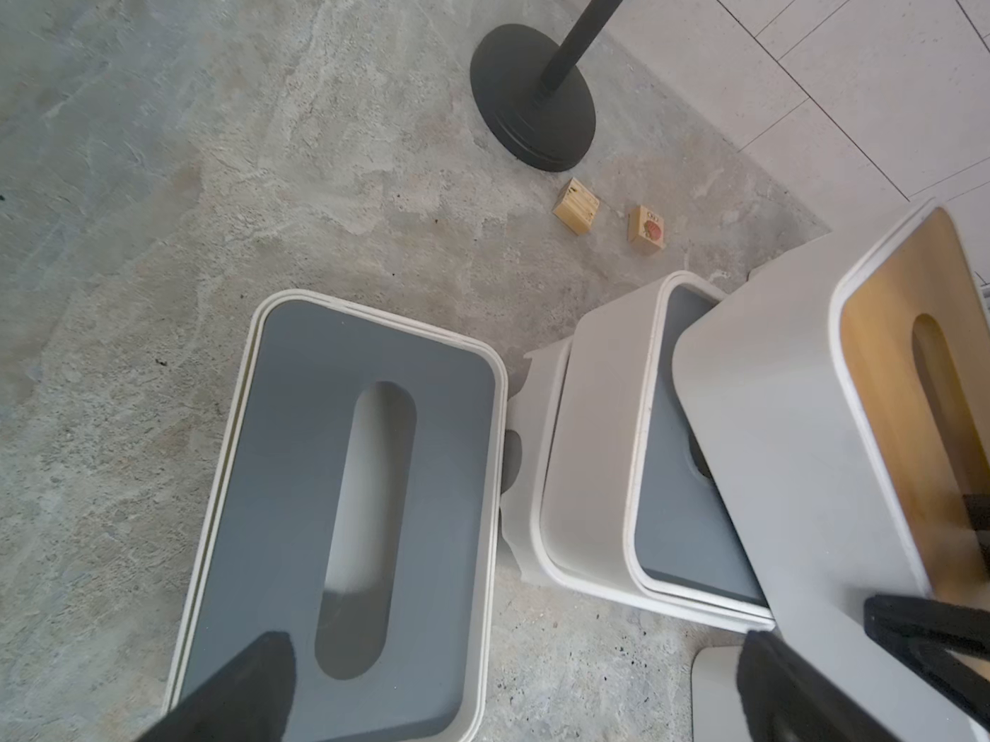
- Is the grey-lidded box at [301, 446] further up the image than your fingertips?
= yes
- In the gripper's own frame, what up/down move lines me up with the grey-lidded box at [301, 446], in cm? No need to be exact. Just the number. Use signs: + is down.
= 3
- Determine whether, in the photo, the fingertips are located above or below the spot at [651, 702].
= above
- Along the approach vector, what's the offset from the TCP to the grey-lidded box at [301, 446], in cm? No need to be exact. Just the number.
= 10
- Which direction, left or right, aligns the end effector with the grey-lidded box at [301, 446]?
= left
